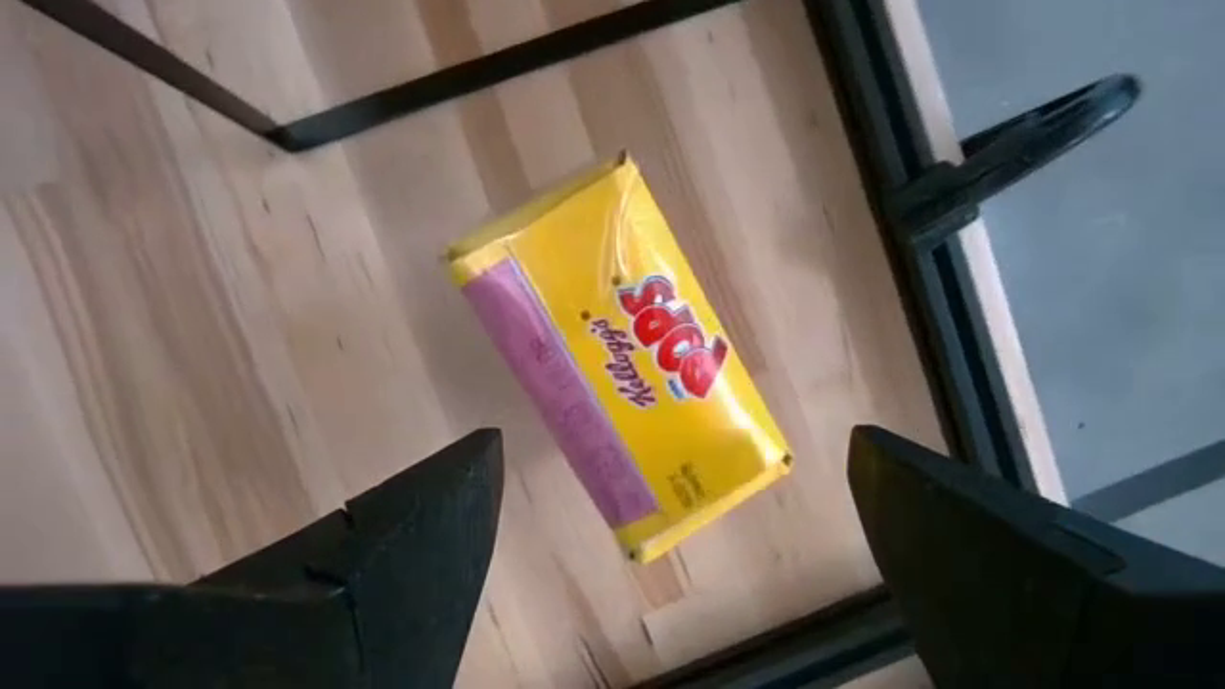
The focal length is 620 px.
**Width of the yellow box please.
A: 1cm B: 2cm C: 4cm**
C

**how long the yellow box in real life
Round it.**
7cm

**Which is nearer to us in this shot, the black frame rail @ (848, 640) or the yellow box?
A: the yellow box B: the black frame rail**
A

